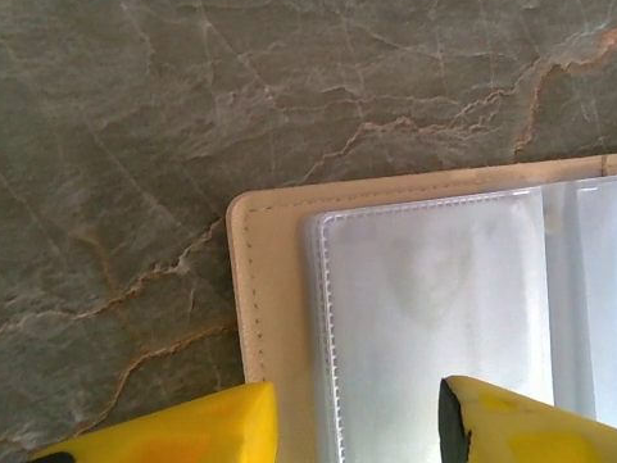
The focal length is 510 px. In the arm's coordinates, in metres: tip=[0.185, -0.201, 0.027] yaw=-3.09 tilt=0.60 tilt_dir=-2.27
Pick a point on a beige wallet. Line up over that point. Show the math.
Beige wallet: pixel (266, 219)
Going straight down, the gripper lands at: (337, 389)
Gap right in the picture ≈ -0.014 m
Gap up in the picture ≈ 0.035 m
Picture right, in the arm's axes = (cos(yaw), sin(yaw)) = (cos(-3.09), sin(-3.09)) = (-0.999, -0.052)
Picture up, in the arm's axes = (-sin(yaw), cos(yaw)) = (0.052, -0.999)
Move = gap right × picture right + gap up × picture up = -0.014 × (-0.999, -0.052) + 0.035 × (0.052, -0.999) = (0.016, -0.034) m
New position = tip + move = (0.185, -0.201) + (0.016, -0.034) = (0.201, -0.235) m
Length of the move = √(0.016² + (-0.034)²) = 0.038 m
Lined up before moving (within 0.02 m)? 0.038 ≥ 0.02, so no
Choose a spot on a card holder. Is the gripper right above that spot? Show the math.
Card holder: pixel (584, 296)
Going straight down, the gripper lands at: (337, 389)
Gap right in the picture ≈ 0.067 m
Gap up in the picture ≈ 0.013 m
Picture right, in the arm's axes = (cos(yaw), sin(yaw)) = (cos(-3.09), sin(-3.09)) = (-0.999, -0.052)
Picture up, in the arm's axes = (-sin(yaw), cos(yaw)) = (0.052, -0.999)
Move = gap right × picture right + gap up × picture up = 0.067 × (-0.999, -0.052) + 0.013 × (0.052, -0.999) = (-0.066, -0.016) m
New position = tip + move = (0.185, -0.201) + (-0.066, -0.016) = (0.119, -0.217) m
Length of the move = √((-0.066)² + (-0.016)²) = 0.068 m
Lined up (within 0.02 m)? 0.068 ≥ 0.02, so no
